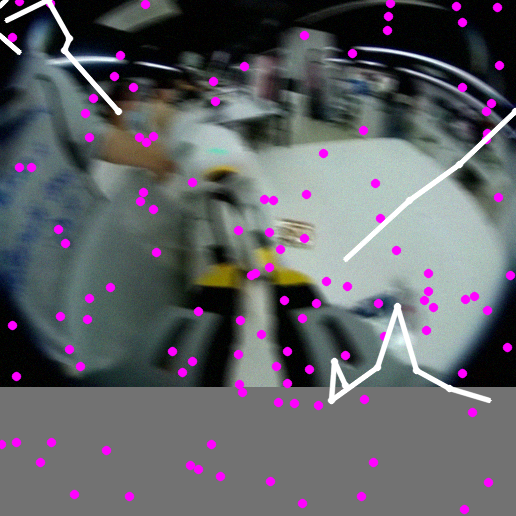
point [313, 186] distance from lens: 16.8 inches
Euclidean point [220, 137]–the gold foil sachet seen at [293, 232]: 9.5 inches
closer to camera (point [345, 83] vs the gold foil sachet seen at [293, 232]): the gold foil sachet seen at [293, 232]
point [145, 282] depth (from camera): 8.1 inches
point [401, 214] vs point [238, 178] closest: point [238, 178]
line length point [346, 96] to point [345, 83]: 10.9 inches
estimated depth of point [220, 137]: 5.6 inches
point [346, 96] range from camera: 94.7 inches
